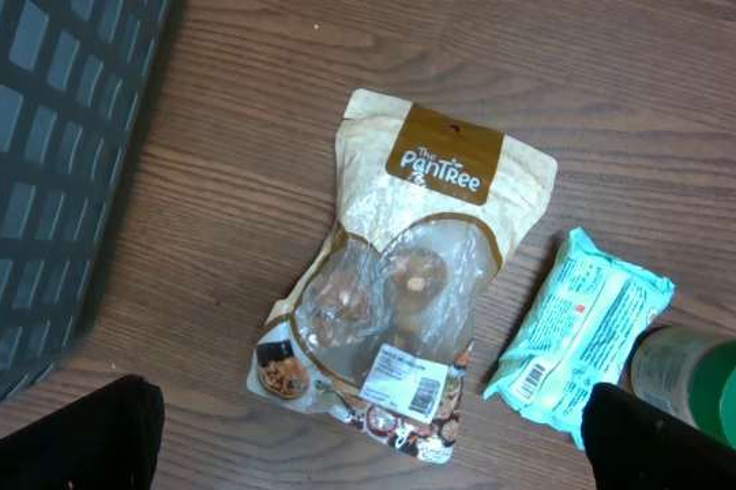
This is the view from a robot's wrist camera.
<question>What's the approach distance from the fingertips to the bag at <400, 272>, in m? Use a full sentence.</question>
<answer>The gripper's remaining advance to be level with the bag at <400, 272> is 0.176 m.</answer>
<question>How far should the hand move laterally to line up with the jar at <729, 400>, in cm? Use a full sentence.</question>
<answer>The left-right offset of the jar at <729, 400> with respect to the end effector is 18.6 cm right.</answer>
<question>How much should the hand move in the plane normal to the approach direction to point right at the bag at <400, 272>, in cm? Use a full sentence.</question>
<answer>To line the gripper up with the bag at <400, 272> in its own frame, it should move 2.0 cm right and 6.7 cm down.</answer>
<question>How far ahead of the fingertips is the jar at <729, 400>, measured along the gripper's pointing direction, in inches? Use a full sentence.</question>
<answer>Looking down the gripper's axis, the fingertips are behind the jar at <729, 400> by 3.8 in.</answer>
